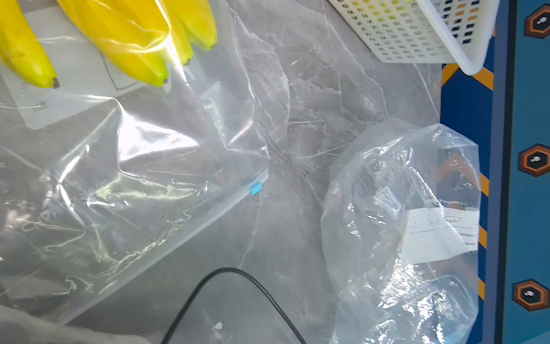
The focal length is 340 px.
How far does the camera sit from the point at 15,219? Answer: 21 centimetres
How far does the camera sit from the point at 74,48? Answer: 25 centimetres
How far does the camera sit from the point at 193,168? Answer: 32 centimetres
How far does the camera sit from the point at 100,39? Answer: 24 centimetres
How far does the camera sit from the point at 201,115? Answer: 33 centimetres
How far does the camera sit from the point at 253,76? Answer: 38 centimetres
